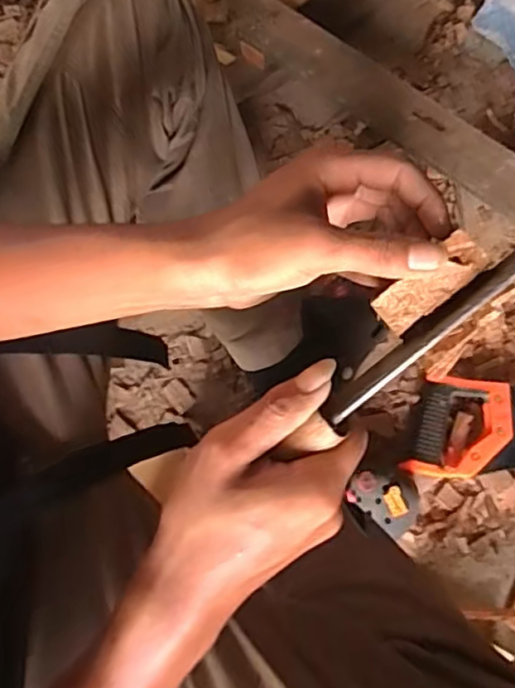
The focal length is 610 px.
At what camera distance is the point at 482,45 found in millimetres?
808

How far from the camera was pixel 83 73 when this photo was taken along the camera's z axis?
470mm

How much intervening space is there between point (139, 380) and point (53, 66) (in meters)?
0.43

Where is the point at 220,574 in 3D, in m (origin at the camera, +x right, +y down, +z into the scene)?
(-0.016, 0.102, 0.311)

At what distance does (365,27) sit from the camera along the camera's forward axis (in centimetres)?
80.5

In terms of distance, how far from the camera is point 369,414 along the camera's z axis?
784mm

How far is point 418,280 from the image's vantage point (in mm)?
292

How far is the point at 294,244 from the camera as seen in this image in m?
0.28

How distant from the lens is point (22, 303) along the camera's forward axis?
0.35 metres

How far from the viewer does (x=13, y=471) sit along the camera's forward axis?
425mm

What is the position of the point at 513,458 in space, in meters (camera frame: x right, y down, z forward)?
(0.306, 0.126, 0.747)

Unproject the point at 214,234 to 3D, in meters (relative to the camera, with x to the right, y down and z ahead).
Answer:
(-0.021, -0.058, 0.302)

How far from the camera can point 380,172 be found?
302mm
